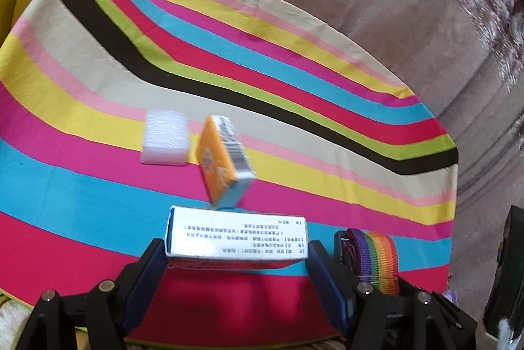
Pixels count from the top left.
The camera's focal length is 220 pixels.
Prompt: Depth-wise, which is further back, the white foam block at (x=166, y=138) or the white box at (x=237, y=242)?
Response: The white foam block.

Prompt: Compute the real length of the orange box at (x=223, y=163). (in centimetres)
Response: ~8.4 cm.

